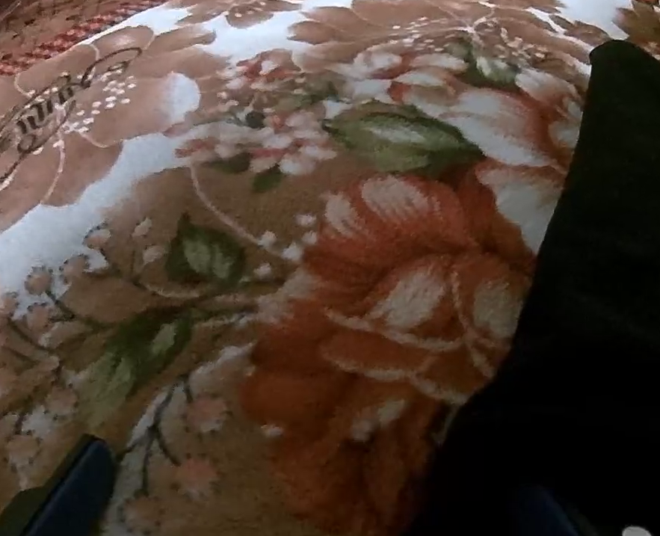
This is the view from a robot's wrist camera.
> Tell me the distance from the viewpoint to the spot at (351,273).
Approximately 5.6 inches
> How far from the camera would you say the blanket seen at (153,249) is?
Approximately 6.0 inches
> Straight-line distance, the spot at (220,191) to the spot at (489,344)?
Approximately 4.3 inches
